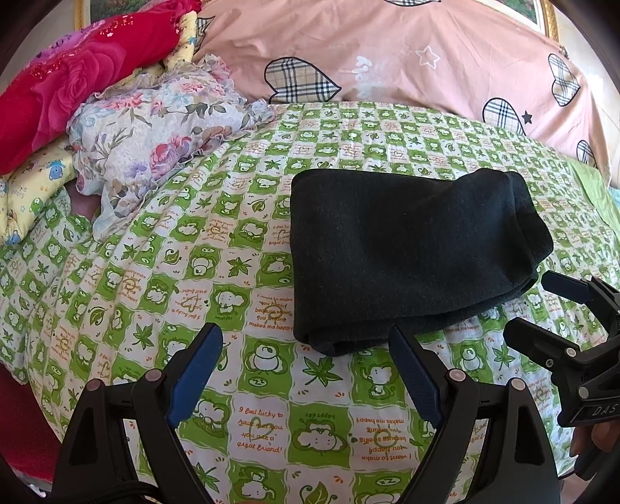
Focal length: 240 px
In this image, the depth of the point at (247, 214) is roughly 0.28 m.
The point at (367, 152) is farther from the camera than the point at (317, 455) by 0.25 m.
Seen from the camera, the point at (334, 348) lies at a depth of 0.15 m.
Taking the point at (415, 252) as the reference, the point at (359, 164) is farther away by 0.18 m.
Seen from the camera, the point at (381, 108) lies at a depth of 0.43 m.
Taking depth into account, the point at (247, 214) and the point at (317, 455) are 0.25 m apart.
